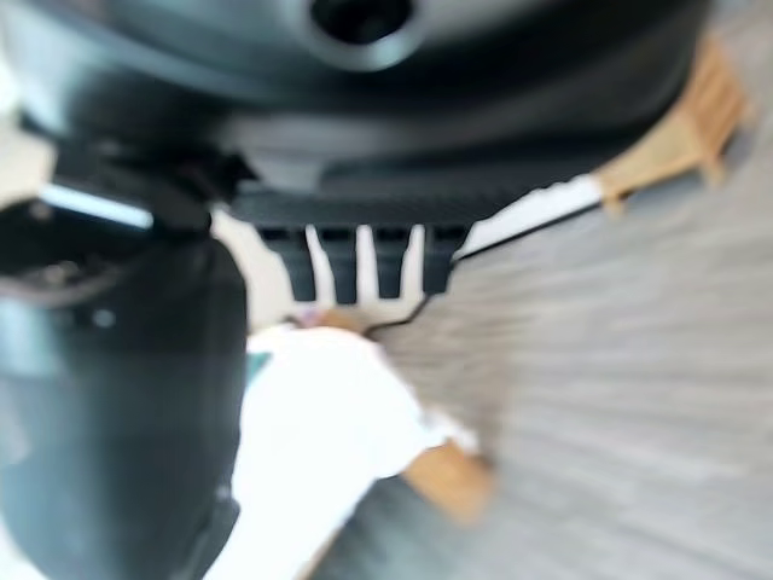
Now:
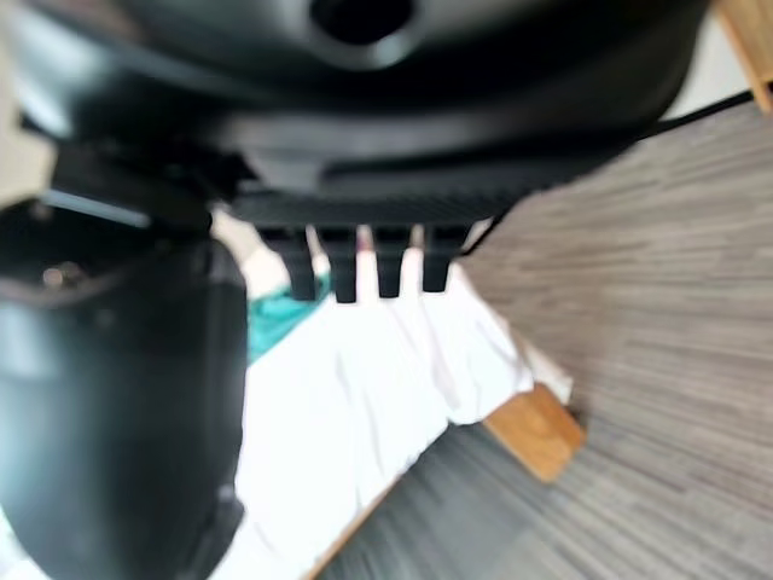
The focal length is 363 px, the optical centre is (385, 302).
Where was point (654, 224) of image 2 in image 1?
[543, 299]
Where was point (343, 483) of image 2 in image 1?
[280, 542]
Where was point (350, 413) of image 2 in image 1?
[287, 477]
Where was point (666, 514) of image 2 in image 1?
[548, 543]
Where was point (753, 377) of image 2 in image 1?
[603, 423]
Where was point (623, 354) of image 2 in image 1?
[521, 410]
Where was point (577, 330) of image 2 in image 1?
[490, 390]
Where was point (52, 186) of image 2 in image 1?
on the gripper
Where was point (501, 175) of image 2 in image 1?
on the gripper
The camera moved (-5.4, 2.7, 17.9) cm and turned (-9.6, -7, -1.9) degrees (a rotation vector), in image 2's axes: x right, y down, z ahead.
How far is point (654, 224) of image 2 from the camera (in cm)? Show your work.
Match in image 1: (543, 299)
Lens distortion: small
Corrected for the turn = (543, 299) rotated by (9.6, 7, 1.9) degrees = (603, 242)
Shift in x = 603 - 654 = -51 px
Pixels from centre = 603 - 385 = 218 px
Depth = (focal length * move right - pixels from centre * move ahead) / shift = (363 * (-5.4) - 218 * 17.9) / (-51) = (-1960.2 - 3902.2) / (-51) = -5862.4 / (-51) = 114.9 cm
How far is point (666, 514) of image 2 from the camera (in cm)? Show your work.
Match in image 1: (548, 543)
Lens distortion: small
Corrected for the turn = (548, 543) rotated by (9.6, 7, 1.9) degrees = (579, 480)
Shift in x = 579 - 666 = -87 px
Pixels from centre = 579 - 385 = 194 px
Depth = (focal length * move right - pixels from centre * move ahead) / shift = (363 * (-5.4) - 194 * 17.9) / (-87) = (-1960.2 - 3472.6) / (-87) = -5432.8 / (-87) = 62.4 cm
